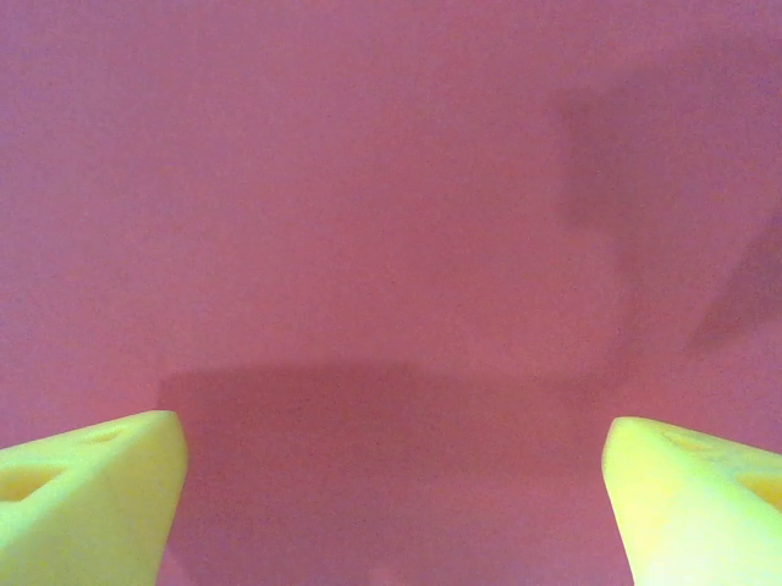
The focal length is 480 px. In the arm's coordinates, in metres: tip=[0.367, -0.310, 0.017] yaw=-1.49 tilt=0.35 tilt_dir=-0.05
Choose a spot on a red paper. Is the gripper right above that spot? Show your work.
Red paper: pixel (391, 244)
Where the gripper would land: (393, 430)
Error right in the picture: about -0.001 m
Error up in the picture: about 0.038 m
Picture right, in the arm's axes = (cos(yaw), sin(yaw)) = (cos(-1.49), sin(-1.49)) = (0.081, -0.997)
Picture up, in the arm's axes = (-sin(yaw), cos(yaw)) = (0.997, 0.081)
Move = error right * picture right + error up * picture up = -0.001 * (0.081, -0.997) + 0.038 * (0.997, 0.081) = (0.038, 0.004) m
New position = tip + move = (0.367, -0.310) + (0.038, 0.004) = (0.405, -0.306) m
Distance to move = sqrt(0.038^2 + 0.004^2) = 0.038 m
Lined up (within 0.02 m)? 0.038 >= 0.02, so no
